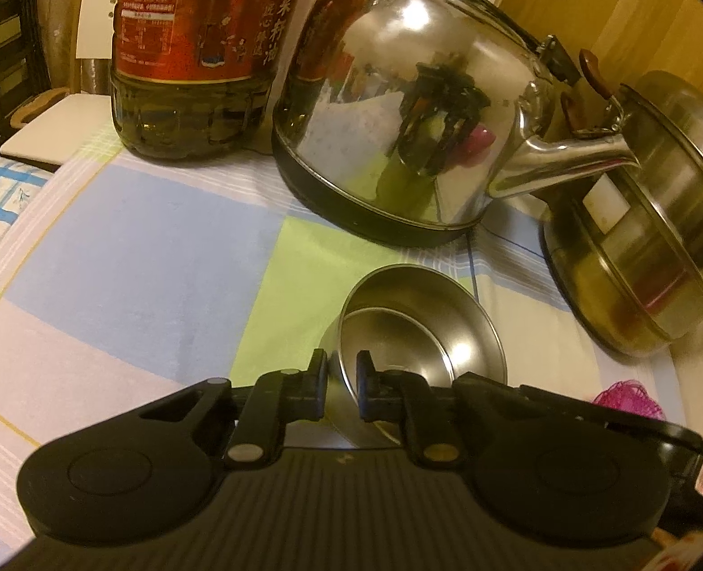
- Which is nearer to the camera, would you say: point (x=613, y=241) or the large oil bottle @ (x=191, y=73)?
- The large oil bottle @ (x=191, y=73).
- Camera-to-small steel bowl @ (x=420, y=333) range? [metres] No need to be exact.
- Roughly 0.22 m.
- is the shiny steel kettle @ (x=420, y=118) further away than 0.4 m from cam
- No.
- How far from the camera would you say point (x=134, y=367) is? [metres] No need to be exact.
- Roughly 0.16 m.
